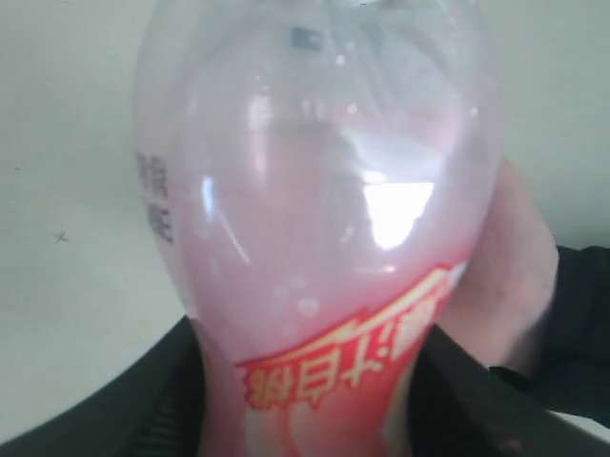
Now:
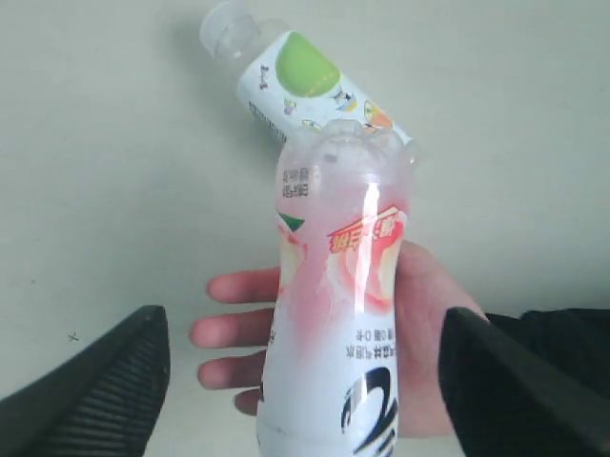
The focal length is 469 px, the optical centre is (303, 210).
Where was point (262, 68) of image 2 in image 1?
out of view
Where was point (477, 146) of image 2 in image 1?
[539, 61]
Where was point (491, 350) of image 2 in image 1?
on the gripper
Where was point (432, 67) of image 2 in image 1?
out of view
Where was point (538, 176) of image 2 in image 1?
[604, 104]
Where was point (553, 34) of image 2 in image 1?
out of view
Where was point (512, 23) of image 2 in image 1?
out of view
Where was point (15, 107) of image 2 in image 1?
out of view
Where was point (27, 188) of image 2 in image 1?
out of view
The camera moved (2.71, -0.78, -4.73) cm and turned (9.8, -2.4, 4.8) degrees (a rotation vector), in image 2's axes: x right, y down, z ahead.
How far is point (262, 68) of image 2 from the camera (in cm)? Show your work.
In image 1: out of view, so can't triangulate
Depth by eye: about 32.3 cm
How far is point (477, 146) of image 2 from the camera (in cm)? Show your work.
In image 1: (539, 61)
Lens distortion: small
Without the rotation = (539, 61) rotated by (-9.8, 2.4, -4.8) degrees = (544, 124)
Disparity in x = 544 - 477 = 67 px
Pixels from centre = 544 - 303 = 241 px
Depth = (focal length * move right - pixels from centre * move ahead) / disparity = (469 * 2.71 - 241 * (-4.73)) / 67 = (1270.99 - (-1139.93)) / 67 = 2410.92 / 67 = 36.0 cm
